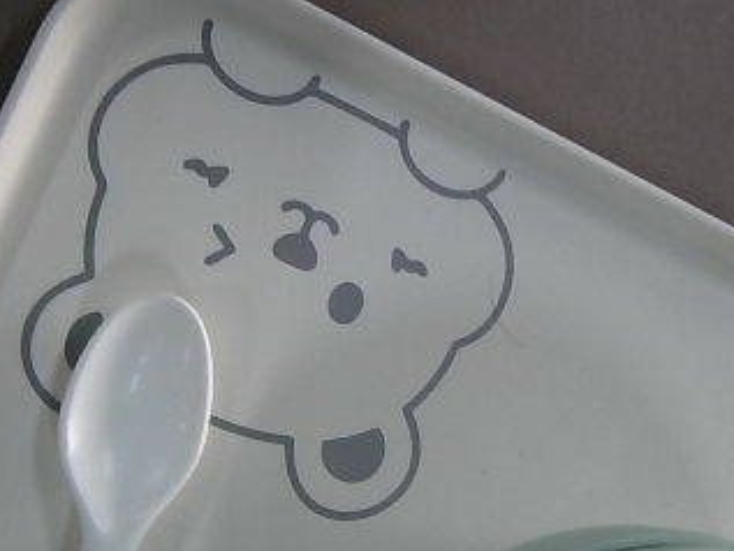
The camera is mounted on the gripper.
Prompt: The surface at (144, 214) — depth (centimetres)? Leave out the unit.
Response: 26

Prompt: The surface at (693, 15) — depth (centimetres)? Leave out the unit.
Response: 30

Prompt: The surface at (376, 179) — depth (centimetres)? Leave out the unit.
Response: 27

